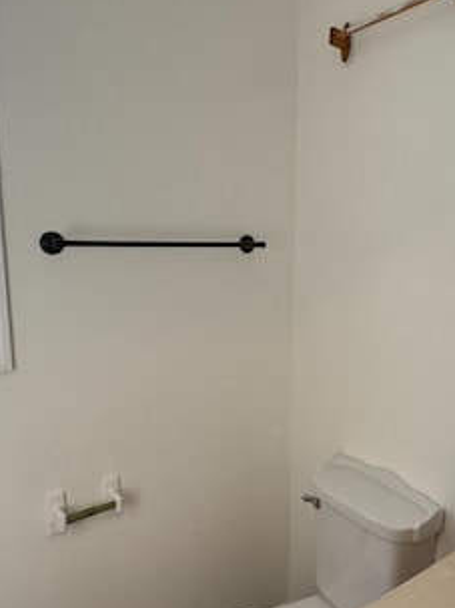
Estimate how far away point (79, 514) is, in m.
1.473
